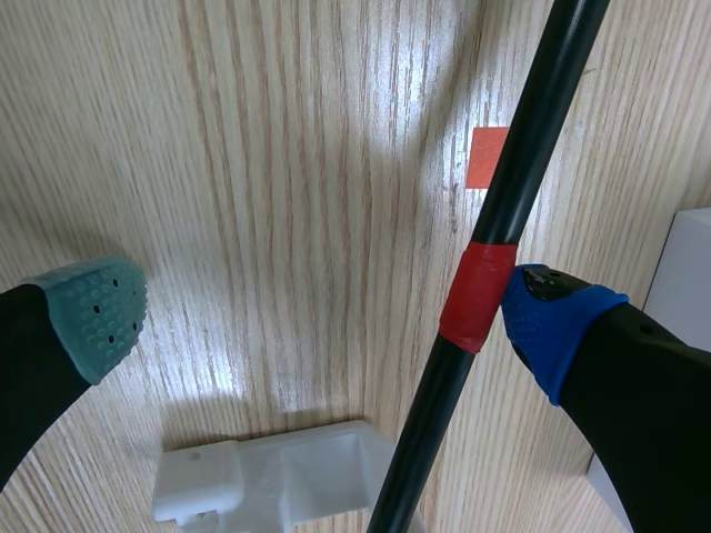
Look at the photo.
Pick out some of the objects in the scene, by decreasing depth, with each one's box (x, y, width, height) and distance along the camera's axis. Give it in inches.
white box: [587, 208, 124, 323]; 6.3 in
white plastic bracket: [152, 422, 242, 111]; 5.8 in
red square sticker: [465, 127, 44, 62]; 5.0 in
black rod: [368, 0, 241, 533]; 3.3 in

